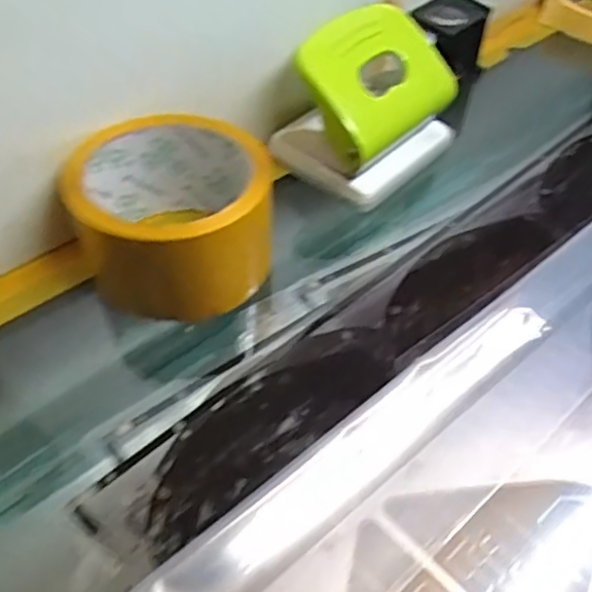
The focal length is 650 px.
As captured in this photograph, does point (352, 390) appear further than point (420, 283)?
No

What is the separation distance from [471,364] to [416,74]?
0.638 feet

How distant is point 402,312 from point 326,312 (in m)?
0.04

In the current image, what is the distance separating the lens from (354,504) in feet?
0.84

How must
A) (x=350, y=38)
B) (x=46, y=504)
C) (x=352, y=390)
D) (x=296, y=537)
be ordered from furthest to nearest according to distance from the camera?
(x=46, y=504) → (x=350, y=38) → (x=352, y=390) → (x=296, y=537)

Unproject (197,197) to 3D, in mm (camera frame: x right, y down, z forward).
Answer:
(-55, -54, 381)

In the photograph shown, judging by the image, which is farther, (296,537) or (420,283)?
(420,283)

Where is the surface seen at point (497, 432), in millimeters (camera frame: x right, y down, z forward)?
(91, 61, 279)

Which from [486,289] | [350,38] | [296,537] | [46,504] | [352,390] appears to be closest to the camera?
[296,537]

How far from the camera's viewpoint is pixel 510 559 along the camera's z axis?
0.24 metres

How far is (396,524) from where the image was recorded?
251mm

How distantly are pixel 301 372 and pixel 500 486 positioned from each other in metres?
0.10

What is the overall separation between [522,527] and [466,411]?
57mm

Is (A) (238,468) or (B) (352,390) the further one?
(B) (352,390)

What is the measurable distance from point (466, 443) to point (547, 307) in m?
0.10

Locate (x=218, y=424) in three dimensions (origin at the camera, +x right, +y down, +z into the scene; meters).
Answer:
(-0.034, 0.057, 0.282)

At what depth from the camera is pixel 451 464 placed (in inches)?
10.45

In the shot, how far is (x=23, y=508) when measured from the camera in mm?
436

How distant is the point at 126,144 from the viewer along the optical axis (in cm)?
34.6

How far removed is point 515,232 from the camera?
1.234 feet

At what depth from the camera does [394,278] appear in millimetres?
350

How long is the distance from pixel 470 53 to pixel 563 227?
181mm

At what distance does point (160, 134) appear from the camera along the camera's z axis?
351mm
